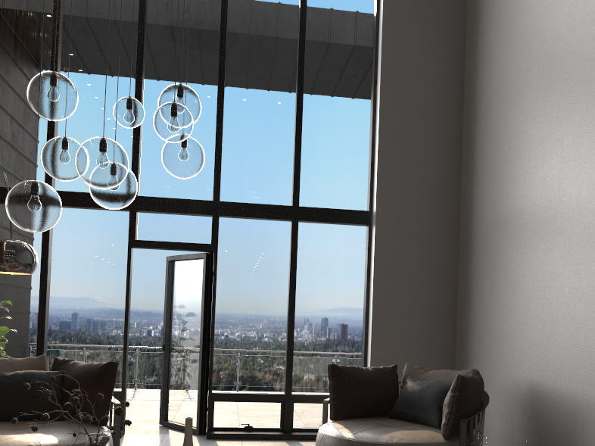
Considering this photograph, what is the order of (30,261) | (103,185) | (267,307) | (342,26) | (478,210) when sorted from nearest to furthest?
(103,185) → (30,261) → (478,210) → (267,307) → (342,26)

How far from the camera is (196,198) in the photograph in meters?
7.33

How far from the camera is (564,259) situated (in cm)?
493

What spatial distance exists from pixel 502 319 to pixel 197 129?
3804mm

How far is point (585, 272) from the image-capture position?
4612 millimetres

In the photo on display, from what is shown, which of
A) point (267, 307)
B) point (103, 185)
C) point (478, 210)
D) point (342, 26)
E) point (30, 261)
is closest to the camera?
point (103, 185)

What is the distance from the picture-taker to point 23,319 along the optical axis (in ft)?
22.8

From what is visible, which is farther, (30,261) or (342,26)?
(342,26)

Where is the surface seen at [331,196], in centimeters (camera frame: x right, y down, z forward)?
(39, -29, 750)

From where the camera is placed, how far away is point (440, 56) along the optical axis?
759cm

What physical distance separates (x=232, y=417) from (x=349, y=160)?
10.3 ft

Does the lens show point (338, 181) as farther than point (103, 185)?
Yes

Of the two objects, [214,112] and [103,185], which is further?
[214,112]

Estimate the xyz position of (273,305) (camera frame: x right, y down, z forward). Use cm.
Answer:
(-26, 91, 725)

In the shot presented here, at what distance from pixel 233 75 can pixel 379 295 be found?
290 centimetres

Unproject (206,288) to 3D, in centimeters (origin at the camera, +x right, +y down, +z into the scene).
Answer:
(-98, 71, 718)

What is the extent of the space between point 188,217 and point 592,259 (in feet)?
14.0

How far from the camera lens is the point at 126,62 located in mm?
7469

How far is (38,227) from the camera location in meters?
3.08

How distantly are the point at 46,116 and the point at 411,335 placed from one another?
4.73 meters

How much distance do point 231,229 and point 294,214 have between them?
0.71 meters

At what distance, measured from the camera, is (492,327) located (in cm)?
617

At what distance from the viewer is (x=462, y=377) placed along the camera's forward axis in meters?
4.90
